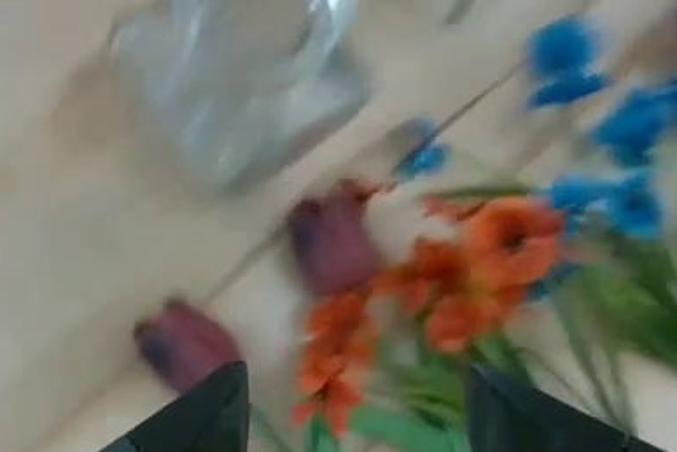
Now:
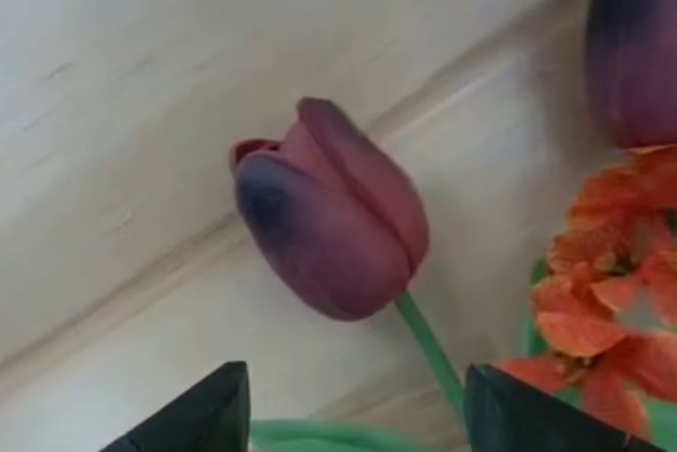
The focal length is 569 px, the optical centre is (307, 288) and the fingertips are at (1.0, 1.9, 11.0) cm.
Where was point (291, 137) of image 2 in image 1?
[163, 318]
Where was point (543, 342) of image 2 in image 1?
[302, 392]
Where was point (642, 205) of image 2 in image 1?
[333, 322]
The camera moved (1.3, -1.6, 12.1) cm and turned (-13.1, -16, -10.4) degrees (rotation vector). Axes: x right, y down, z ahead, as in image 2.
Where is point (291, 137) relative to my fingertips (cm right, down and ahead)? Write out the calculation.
In image 1: (163, 318)
Lens distortion: small
Without the rotation = (163, 318) rotated by (13.1, 16, 10.4) degrees = (332, 176)
Parallax in x = 332 - 291 = 41 px
Pixels from centre = 332 - 307 = 25 px
Depth = (focal length · move right - pixels from centre · move ahead) / parallax = (569 · 1.3 - 25 · 12.1) / 41 = (739.7 - 302.5) / 41 = 437.2 / 41 = 10.7 cm
Right of the camera = (x - centre x) · depth / focal length = (291 - 307) · 10.7 / 569 = -0.3 cm
Down from the camera = (y - centre y) · depth / focal length = (137 - 288) · 10.7 / 569 = -2.8 cm
From the fingertips = (right, down, depth) - fingertips = (-0.3, -2.8, 10.7) - (1.0, 1.9, 11.0) = (-1.3, -4.7, -0.3) cm
Is that point where the fingertips would close? no
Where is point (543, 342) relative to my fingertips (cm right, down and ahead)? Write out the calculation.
In image 1: (302, 392)
Lens distortion: small
Without the rotation = (302, 392) rotated by (13.1, 16, 10.4) degrees = (456, 274)
Parallax in x = 456 - 543 = -87 px
Pixels from centre = 456 - 307 = 149 px
Depth = (focal length · move right - pixels from centre · move ahead) / parallax = (569 · 1.3 - 149 · 12.1) / (-87) = (739.7 - 1802.9) / (-87) = -1063.2 / (-87) = 12.2 cm
Right of the camera = (x - centre x) · depth / focal length = (543 - 307) · 12.2 / 569 = 5.1 cm
Down from the camera = (y - centre y) · depth / focal length = (342 - 288) · 12.2 / 569 = 1.2 cm
From the fingertips = (right, down, depth) - fingertips = (5.1, 1.2, 12.2) - (1.0, 1.9, 11.0) = (4.1, -0.7, 1.2) cm
Is that point where the fingertips would close? maybe
